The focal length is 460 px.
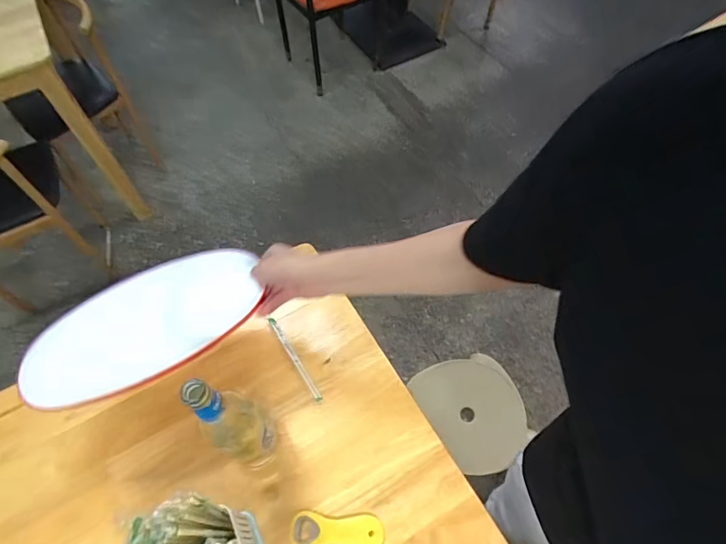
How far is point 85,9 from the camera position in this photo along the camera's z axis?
67.53 inches

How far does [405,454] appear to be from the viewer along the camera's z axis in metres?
0.687

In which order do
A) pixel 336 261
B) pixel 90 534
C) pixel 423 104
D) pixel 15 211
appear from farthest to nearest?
1. pixel 423 104
2. pixel 15 211
3. pixel 90 534
4. pixel 336 261

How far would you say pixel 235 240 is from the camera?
1909 millimetres

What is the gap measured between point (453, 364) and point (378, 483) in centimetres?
45.0

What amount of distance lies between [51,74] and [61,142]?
43.4cm

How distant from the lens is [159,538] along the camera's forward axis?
43.2cm

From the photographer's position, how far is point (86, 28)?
1764 millimetres

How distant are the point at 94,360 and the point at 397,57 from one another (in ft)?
6.758

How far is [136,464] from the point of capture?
2.251 feet

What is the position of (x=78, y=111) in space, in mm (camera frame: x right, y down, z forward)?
(-1001, -564, 1570)

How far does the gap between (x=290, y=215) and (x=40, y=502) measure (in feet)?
4.856

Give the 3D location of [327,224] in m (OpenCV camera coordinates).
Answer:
(-0.162, -0.216, 2.050)

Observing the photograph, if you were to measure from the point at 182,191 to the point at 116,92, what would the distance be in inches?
19.51

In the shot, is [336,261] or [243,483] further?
[243,483]

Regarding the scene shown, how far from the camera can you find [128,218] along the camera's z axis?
6.440 ft

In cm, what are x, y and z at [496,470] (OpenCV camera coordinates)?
(27.8, 41.7, 96.7)

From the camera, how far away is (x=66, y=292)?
176.1 cm

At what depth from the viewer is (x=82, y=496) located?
666mm

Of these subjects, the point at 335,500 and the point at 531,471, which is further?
the point at 335,500

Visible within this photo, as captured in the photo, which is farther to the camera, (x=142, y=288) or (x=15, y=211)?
(x=15, y=211)

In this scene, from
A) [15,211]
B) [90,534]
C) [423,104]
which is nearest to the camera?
[90,534]

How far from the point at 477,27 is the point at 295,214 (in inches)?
54.08
